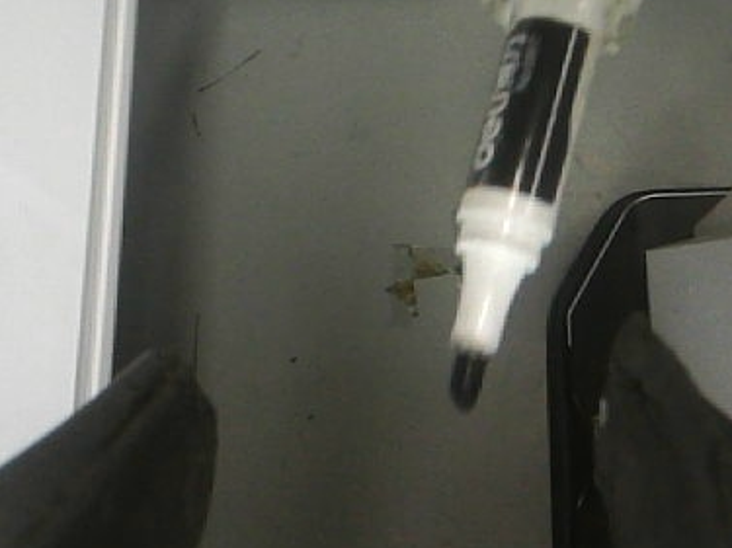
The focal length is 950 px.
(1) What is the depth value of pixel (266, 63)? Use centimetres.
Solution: 120.8
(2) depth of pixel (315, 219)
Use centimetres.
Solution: 116.4
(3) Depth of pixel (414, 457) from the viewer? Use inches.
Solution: 43.4
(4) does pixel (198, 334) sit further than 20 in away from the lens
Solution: Yes.
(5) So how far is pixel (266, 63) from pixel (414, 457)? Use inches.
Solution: 20.5
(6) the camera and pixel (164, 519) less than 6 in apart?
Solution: Yes.
